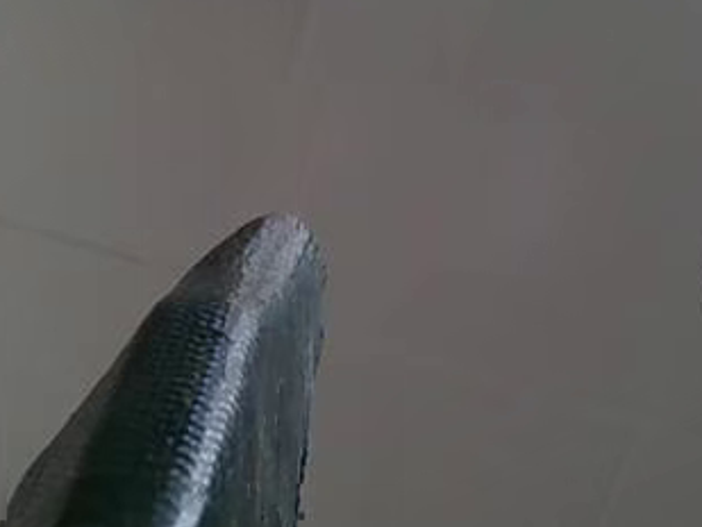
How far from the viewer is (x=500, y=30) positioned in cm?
38.1

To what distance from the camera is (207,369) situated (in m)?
0.069

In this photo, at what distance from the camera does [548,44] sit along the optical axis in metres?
0.378

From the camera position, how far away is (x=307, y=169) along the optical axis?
1.400ft

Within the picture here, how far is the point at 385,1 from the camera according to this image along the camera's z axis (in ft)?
1.268

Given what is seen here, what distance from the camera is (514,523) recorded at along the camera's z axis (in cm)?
48.2

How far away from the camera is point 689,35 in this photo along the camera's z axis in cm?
36.5

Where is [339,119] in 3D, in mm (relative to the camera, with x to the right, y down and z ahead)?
(-5, -65, 413)

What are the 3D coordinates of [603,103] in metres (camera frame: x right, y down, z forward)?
(0.108, -0.069, 0.382)

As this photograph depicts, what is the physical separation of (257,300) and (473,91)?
331 millimetres

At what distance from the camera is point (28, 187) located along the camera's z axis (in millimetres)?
468

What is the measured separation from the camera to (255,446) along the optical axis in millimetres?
71

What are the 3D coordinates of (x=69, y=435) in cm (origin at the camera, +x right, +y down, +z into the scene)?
(-2.0, 1.2, 6.8)
